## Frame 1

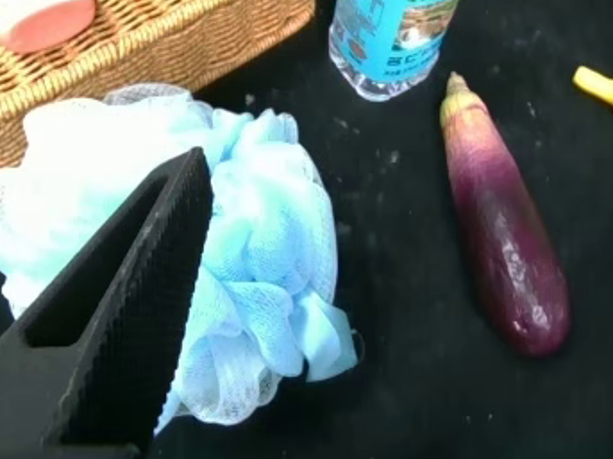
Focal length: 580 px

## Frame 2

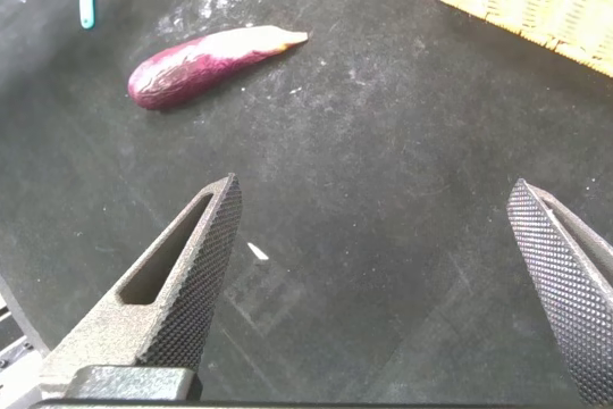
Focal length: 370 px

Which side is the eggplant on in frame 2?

Left

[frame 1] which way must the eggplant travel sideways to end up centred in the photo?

Left

